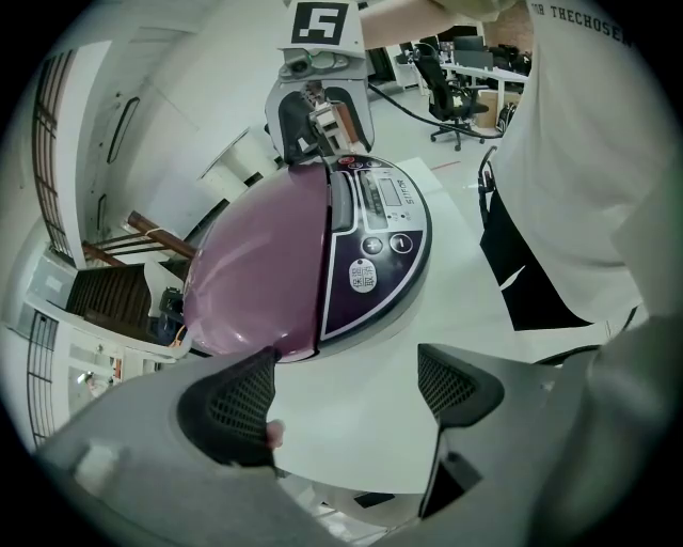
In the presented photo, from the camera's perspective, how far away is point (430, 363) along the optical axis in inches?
2.77

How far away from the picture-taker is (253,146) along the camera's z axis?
1.723m

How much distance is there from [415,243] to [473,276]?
9.35 inches

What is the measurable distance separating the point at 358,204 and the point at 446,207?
12.48 inches

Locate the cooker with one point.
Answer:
(272, 267)

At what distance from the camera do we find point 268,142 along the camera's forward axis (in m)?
1.910

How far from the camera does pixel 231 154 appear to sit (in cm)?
192.1

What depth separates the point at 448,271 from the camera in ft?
0.891

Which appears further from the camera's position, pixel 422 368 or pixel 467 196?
pixel 467 196

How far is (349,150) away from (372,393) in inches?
100.24

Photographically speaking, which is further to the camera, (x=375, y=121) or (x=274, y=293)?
(x=375, y=121)

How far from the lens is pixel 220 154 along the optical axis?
5.283ft

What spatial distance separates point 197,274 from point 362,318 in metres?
0.155

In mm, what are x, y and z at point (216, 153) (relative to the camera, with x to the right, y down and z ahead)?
(-2075, -1858, 1850)

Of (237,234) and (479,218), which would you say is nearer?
(237,234)

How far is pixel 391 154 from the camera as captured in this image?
171.3 centimetres

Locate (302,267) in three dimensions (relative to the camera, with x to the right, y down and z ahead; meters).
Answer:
(-0.027, 0.000, 0.102)

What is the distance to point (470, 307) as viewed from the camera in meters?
0.232
